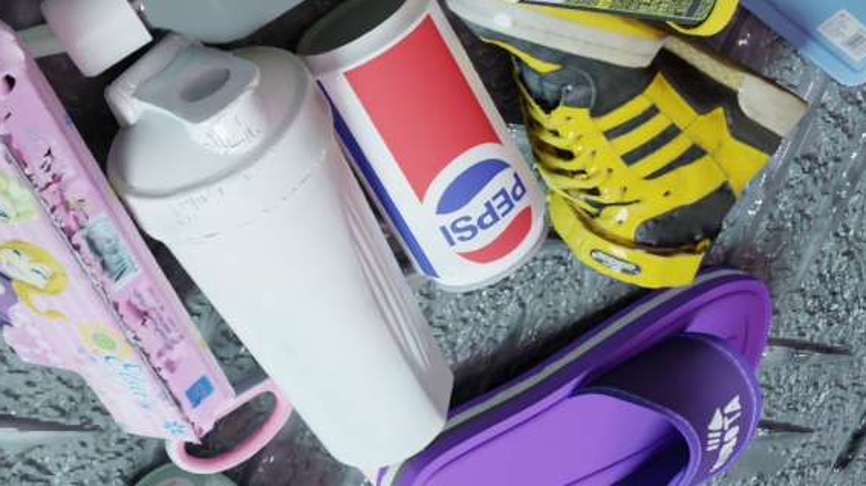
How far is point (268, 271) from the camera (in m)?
0.570
